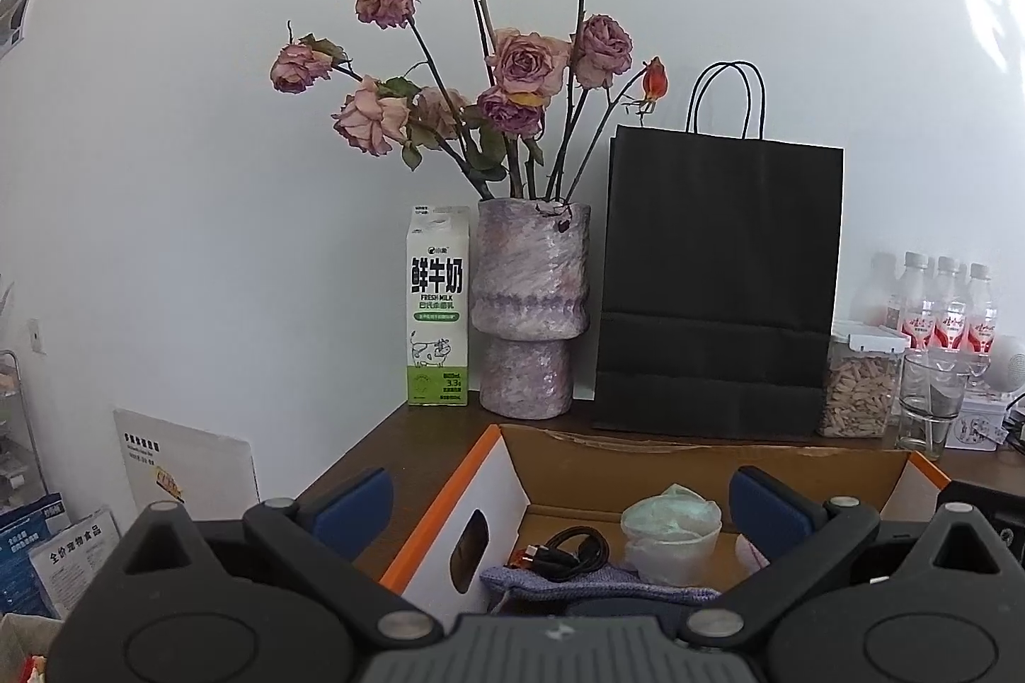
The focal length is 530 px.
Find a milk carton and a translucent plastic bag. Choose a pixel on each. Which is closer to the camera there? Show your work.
Milk carton: pixel (438, 280), depth ≈ 58.3 cm
Translucent plastic bag: pixel (670, 529), depth ≈ 28.8 cm
Comparison: 28.8 < 58.3
Closer: translucent plastic bag
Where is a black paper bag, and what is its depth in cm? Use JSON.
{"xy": [721, 232], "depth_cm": 53.0}
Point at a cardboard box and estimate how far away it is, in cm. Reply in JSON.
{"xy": [524, 485], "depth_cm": 38.7}
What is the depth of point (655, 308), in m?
0.55
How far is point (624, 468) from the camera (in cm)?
37.4
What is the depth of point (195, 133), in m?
0.68
